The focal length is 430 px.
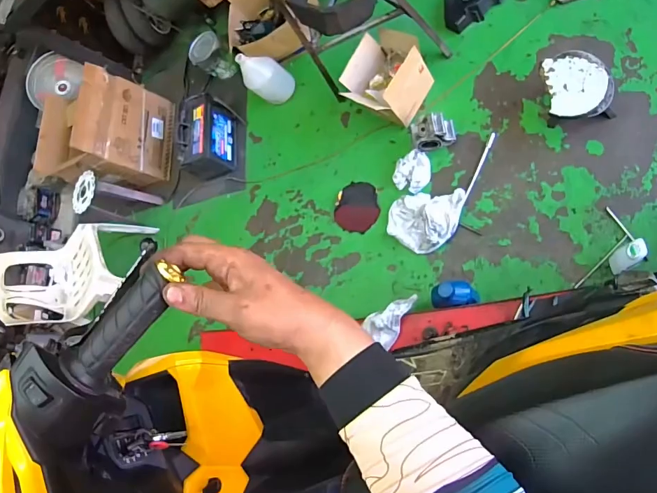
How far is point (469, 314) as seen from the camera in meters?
1.066

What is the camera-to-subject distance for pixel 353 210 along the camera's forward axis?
145.2 centimetres

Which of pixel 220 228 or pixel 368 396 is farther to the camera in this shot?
pixel 220 228

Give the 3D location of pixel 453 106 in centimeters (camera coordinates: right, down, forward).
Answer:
(42.0, -44.8, 131.4)

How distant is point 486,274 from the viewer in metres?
1.202

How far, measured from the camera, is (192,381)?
54.8cm

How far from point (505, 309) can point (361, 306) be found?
1.670ft

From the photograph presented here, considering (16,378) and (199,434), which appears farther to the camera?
(199,434)

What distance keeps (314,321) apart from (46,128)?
1974 mm

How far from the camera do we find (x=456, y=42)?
1342mm

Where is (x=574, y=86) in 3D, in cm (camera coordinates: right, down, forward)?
(69.4, -42.2, 98.1)

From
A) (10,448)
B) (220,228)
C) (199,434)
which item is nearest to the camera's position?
(10,448)

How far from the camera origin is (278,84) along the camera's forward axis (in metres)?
1.574

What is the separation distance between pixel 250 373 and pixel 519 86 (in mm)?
1157

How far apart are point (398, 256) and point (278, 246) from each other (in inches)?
18.47

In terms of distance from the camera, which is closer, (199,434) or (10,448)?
(10,448)

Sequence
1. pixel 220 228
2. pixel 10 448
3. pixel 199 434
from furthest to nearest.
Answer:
pixel 220 228 → pixel 199 434 → pixel 10 448

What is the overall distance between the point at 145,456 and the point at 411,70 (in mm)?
1230

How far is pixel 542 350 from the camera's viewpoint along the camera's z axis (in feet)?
1.316

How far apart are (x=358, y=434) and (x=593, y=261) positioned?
1.023 m

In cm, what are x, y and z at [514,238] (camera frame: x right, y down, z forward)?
(54.3, -2.1, 116.5)

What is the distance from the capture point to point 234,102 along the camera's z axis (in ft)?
5.993

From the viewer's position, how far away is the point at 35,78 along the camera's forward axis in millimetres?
1925
